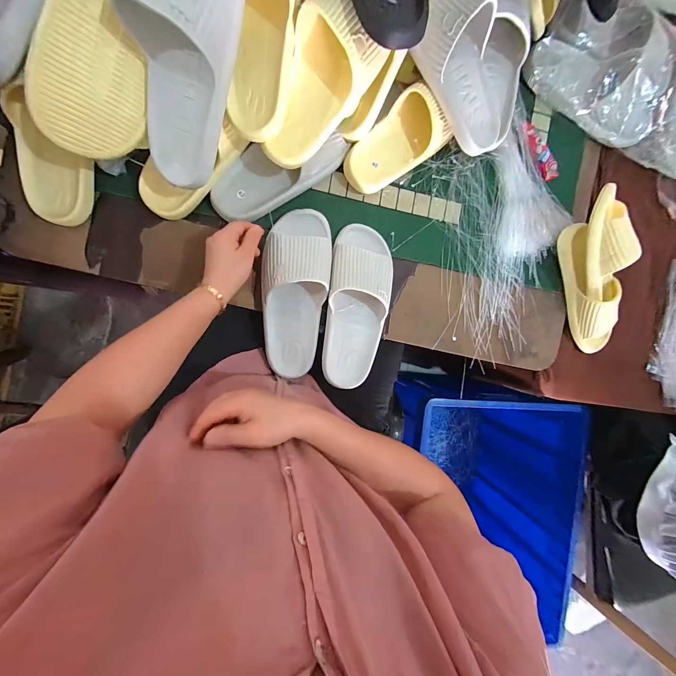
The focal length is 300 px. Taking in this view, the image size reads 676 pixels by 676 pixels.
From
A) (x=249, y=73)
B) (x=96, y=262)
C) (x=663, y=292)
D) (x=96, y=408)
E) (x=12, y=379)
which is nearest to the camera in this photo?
(x=96, y=408)

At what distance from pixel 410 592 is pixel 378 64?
1.890 ft

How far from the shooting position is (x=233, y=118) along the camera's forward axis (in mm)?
378

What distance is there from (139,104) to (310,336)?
0.369 meters

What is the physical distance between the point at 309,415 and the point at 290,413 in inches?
1.01

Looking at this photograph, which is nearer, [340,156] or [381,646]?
[381,646]

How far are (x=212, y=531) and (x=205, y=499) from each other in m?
0.030

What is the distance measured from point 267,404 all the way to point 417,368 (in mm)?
844

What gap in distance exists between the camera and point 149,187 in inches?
17.04

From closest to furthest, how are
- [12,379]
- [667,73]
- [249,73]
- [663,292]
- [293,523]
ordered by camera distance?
[293,523] < [249,73] < [667,73] < [663,292] < [12,379]

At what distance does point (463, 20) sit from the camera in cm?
39.9

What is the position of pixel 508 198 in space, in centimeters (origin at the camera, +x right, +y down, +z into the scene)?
(31.5, -25.9, 54.6)

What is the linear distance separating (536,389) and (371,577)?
1.853 feet

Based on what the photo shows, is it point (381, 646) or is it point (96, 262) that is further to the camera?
point (96, 262)

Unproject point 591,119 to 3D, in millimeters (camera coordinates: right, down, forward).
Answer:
(462, -399, 538)

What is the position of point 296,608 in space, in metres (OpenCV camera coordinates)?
(-0.027, 0.178, 0.195)

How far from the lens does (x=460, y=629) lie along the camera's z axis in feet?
0.709

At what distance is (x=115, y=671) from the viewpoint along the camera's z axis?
5.91 inches

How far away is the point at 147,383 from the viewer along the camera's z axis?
0.338m

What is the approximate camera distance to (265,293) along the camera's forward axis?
0.473m

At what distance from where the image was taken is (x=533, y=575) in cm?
95.5

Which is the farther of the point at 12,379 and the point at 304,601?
the point at 12,379

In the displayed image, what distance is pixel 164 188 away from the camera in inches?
17.15
